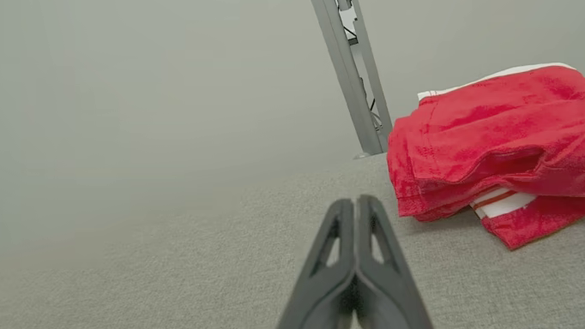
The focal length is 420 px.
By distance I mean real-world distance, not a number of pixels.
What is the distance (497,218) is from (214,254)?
0.779 feet

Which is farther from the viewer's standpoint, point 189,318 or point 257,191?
point 257,191

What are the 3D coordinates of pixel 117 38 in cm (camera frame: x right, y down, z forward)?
(-29.5, -21.4, 74.6)

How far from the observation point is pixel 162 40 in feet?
2.406

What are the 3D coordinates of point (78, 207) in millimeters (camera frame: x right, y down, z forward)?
(-438, 88, 941)

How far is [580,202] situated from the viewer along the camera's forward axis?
25.2cm

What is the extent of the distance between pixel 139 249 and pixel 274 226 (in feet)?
0.502

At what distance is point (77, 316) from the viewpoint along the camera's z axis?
382 mm

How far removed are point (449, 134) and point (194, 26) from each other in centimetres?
54.5

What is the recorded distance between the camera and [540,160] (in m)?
0.232

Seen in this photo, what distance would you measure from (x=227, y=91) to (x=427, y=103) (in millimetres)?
477

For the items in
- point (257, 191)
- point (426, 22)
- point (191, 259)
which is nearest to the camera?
point (191, 259)

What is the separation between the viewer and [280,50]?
27.78 inches

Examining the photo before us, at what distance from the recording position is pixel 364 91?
0.721 metres

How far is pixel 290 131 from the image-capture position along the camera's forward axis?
77.6cm

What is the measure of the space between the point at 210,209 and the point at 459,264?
0.978ft

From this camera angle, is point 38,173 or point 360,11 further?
point 38,173

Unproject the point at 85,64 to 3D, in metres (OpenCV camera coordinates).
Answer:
(-0.360, -0.176, 0.779)

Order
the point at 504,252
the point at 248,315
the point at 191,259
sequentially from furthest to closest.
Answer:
1. the point at 191,259
2. the point at 248,315
3. the point at 504,252

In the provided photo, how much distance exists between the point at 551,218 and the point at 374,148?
0.521m

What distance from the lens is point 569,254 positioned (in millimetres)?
234

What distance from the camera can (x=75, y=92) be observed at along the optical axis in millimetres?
809
